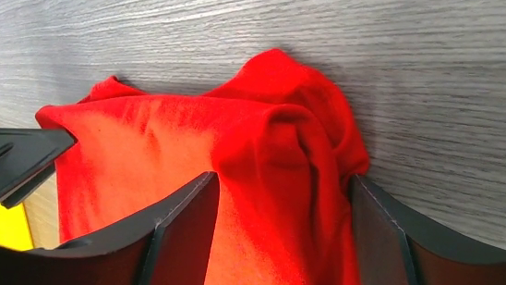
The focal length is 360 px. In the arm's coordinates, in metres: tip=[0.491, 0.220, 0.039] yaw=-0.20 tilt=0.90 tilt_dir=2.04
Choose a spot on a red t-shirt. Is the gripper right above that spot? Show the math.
Red t-shirt: pixel (278, 149)
Spot straight below the gripper: (281, 183)
Offset right in the picture ≈ 0.005 m
Offset up in the picture ≈ 0.016 m
Picture right, in the arm's axes = (cos(yaw), sin(yaw)) = (cos(-0.20), sin(-0.20)) = (0.980, -0.199)
Picture up, in the arm's axes = (-sin(yaw), cos(yaw)) = (0.199, 0.980)
Move = offset right × picture right + offset up × picture up = 0.005 × (0.980, -0.199) + 0.016 × (0.199, 0.980) = (0.008, 0.015) m
New position = tip + move = (0.491, 0.220) + (0.008, 0.015) = (0.499, 0.235) m
Distance to move = √(0.008² + 0.015²) = 0.017 m
Lined up (within 0.02 m)? 0.017 < 0.02, so yes
